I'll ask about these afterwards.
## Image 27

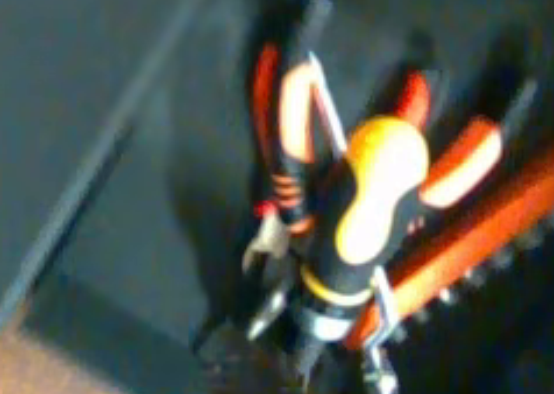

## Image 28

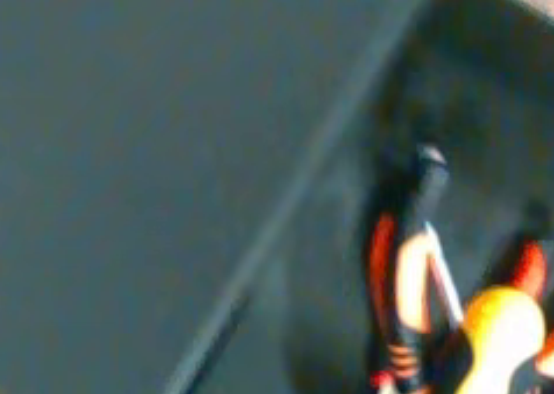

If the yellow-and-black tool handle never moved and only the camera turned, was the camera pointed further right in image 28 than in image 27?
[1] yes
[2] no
[2] no
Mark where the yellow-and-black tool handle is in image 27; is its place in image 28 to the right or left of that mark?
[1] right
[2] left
[1] right
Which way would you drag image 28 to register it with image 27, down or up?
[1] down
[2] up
[2] up
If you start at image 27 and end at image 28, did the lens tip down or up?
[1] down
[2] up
[2] up
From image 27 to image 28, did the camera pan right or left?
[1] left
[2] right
[1] left
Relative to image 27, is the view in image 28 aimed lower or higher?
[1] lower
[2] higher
[2] higher
